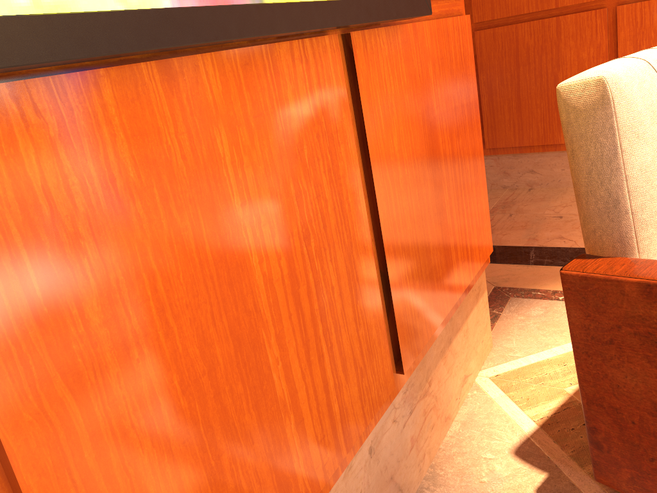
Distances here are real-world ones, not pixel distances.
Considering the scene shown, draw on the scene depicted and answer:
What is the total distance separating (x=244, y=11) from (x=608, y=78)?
30.5 inches

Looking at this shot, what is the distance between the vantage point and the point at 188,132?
727 millimetres

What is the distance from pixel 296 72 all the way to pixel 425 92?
551 mm

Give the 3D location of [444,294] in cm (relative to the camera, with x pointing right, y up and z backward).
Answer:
(31, -19, -151)

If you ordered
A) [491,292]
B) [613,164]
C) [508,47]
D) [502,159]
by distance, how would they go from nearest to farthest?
[613,164] < [491,292] < [508,47] < [502,159]

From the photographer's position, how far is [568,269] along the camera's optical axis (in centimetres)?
120

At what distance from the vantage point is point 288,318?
91 cm

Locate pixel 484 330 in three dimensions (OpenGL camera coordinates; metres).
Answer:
(0.53, -0.36, -1.93)

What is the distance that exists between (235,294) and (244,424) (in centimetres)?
19

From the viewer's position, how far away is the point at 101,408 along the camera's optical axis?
62 centimetres

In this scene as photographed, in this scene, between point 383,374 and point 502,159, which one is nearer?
point 383,374

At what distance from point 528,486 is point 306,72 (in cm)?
113

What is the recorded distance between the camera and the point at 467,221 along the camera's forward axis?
1664 millimetres

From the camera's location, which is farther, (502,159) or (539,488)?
(502,159)

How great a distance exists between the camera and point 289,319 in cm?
92

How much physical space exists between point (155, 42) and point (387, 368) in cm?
86

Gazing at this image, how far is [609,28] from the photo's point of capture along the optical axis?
3210mm

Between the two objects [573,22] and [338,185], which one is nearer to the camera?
[338,185]

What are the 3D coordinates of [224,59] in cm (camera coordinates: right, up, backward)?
(-14, 23, -78)

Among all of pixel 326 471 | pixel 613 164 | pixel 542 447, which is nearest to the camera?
pixel 326 471

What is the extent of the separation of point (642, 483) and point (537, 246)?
1690mm

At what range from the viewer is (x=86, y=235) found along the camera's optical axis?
60cm

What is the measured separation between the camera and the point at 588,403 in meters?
1.26
